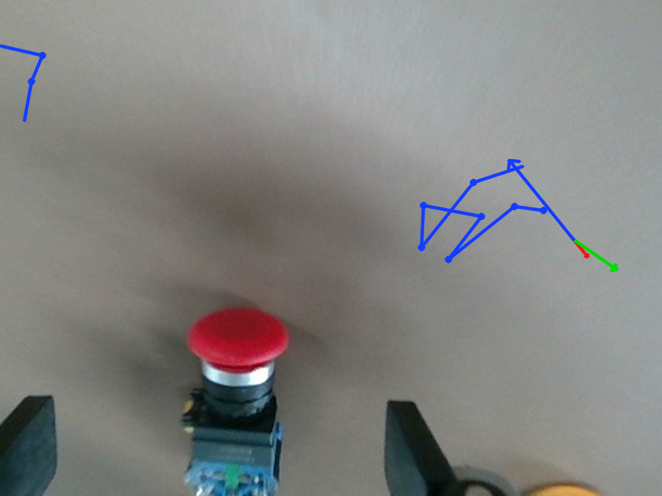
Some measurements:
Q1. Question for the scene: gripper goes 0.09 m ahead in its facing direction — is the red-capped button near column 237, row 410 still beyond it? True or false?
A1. False

